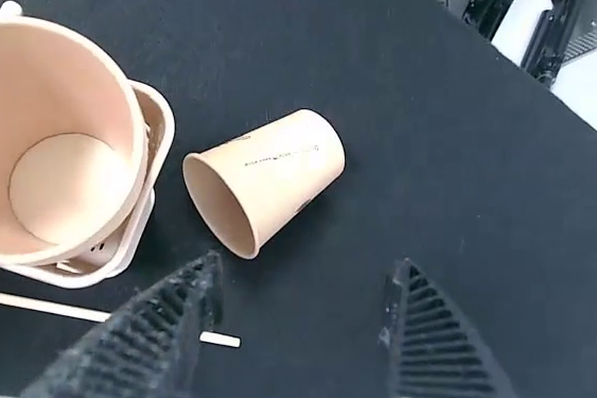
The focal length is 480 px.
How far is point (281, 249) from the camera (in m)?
0.338
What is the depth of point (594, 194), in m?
0.408
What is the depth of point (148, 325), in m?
0.103
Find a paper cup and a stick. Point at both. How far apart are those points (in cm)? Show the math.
Paper cup: pixel (253, 182), depth: about 26.9 cm
Stick: pixel (9, 299), depth: about 29.3 cm
Offset across the image: about 16.4 cm
Depth offset = 29.3 - 26.9 = 2.4 cm
Straight-line distance = sqrt(offset across the image^2 + depth offset^2) = sqrt(16.4^2 + 2.4^2) = 16.6 cm
